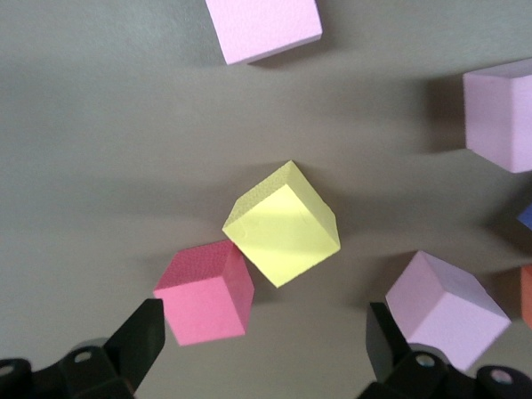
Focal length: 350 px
If the purple block at (517, 102) is towed to the left on screen, is it being pulled toward the pink block at (205, 288)?
(a) no
(b) yes
Answer:
(b)
From the camera's viewpoint, would 'go right of the pink block at (205, 288)' be a good hint for finding the purple block at (517, 102)?
(a) yes
(b) no
Answer:
(a)
